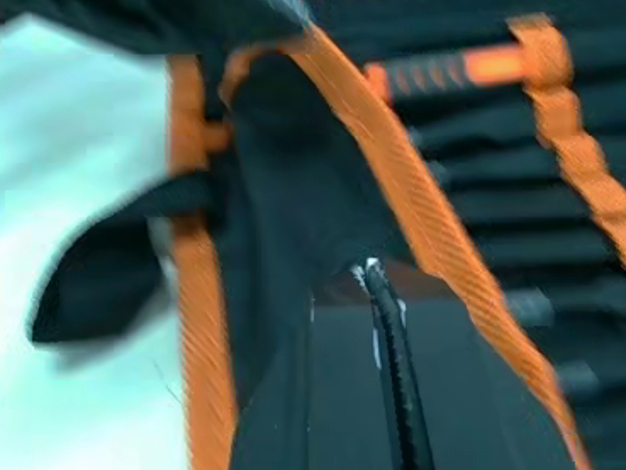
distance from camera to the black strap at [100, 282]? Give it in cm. 13.7 cm
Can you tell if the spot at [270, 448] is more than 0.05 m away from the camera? Yes
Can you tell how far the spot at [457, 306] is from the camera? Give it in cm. 7.8 cm
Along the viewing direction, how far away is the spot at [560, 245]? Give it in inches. 5.6 in
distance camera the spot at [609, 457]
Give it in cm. 11.4 cm
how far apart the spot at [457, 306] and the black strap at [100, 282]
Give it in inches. 3.3 in
